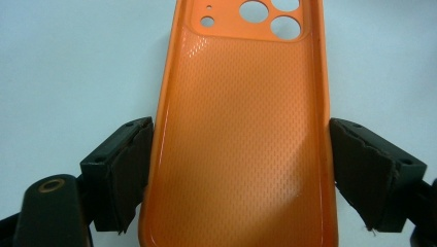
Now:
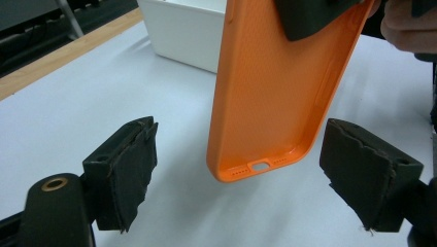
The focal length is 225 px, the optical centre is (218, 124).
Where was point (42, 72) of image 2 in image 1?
out of view
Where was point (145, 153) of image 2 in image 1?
on the gripper
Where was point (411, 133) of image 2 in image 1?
out of view
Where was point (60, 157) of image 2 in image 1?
[92, 48]
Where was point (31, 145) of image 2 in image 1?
[54, 27]
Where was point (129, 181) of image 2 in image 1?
on the gripper
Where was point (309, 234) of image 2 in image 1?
out of view
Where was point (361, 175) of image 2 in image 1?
on the gripper
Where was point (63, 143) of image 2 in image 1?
[95, 28]
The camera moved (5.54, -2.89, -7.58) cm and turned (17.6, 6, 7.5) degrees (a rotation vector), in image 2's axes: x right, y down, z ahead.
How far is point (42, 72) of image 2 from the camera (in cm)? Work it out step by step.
In image 1: out of view, so can't triangulate
Depth by eye ≈ 38.4 cm
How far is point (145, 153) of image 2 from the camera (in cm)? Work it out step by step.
In image 1: it moves with the camera, so can't triangulate
Depth by eye ≈ 8.5 cm
